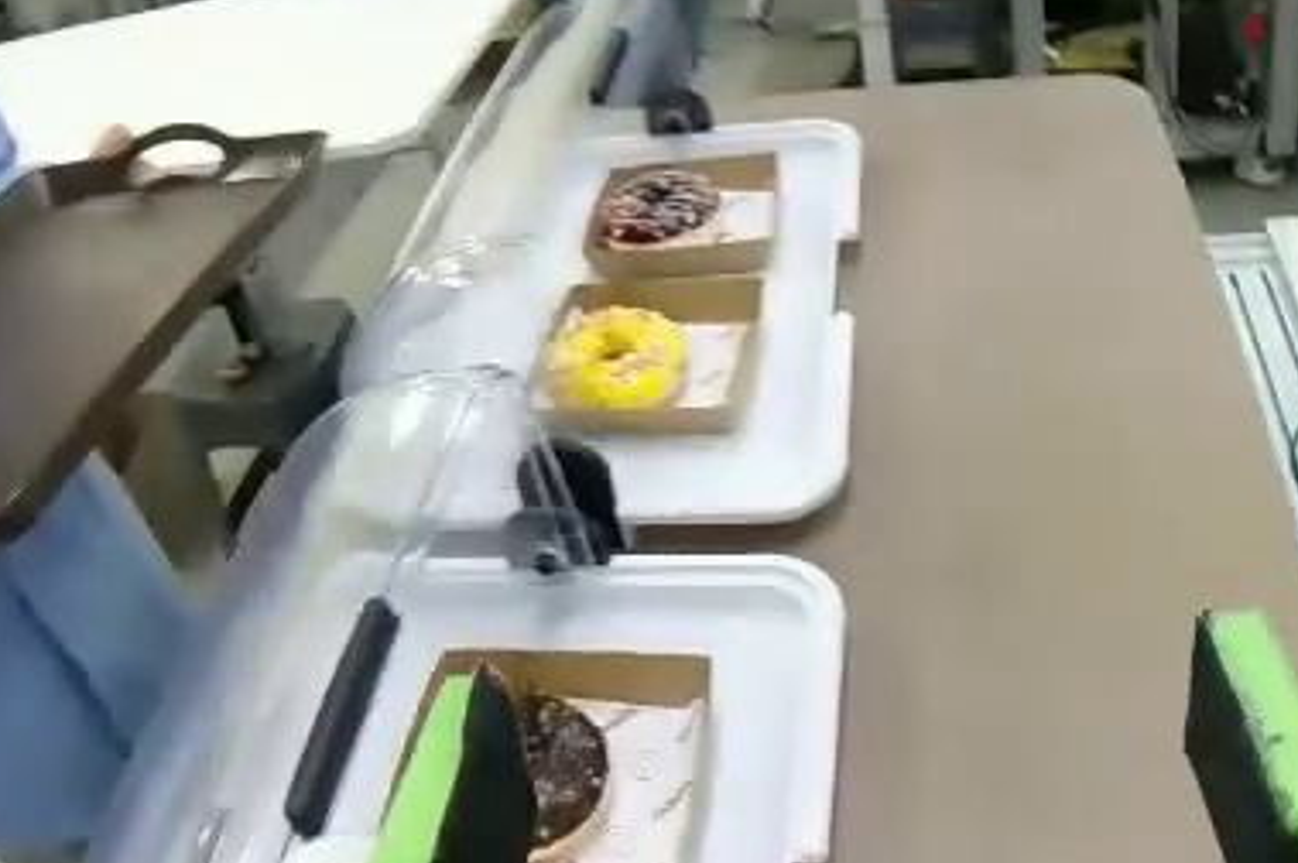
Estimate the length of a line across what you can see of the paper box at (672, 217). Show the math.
Actual size ~ 14.5 cm
Edges: (586, 221), (777, 213)
Apparent size = sqrt((777 - 586)**2 + (221 - 213)**2) = 191 px
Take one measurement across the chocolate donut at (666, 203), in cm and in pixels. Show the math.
Actual size ~ 9.1 cm
Edges: (600, 226), (714, 188)
Apparent size = sqrt((714 - 600)**2 + (226 - 188)**2) = 120 px
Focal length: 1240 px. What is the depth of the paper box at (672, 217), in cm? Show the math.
Depth = focal length * actual size / apparent size = 1240 * 14.5 / 191 = 94.1 cm
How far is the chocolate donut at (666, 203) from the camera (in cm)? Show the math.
Depth = focal length * actual size / apparent size = 1240 * 9.1 / 120 = 94.0 cm
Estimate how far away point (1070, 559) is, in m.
0.64
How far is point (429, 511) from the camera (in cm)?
46.5
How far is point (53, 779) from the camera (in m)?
0.79
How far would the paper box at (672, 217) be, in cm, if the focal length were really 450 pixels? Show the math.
Depth = focal length * actual size / apparent size = 450 * 14.5 / 191 = 34.2 cm
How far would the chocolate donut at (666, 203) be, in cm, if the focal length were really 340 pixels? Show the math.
Depth = focal length * actual size / apparent size = 340 * 9.1 / 120 = 25.8 cm
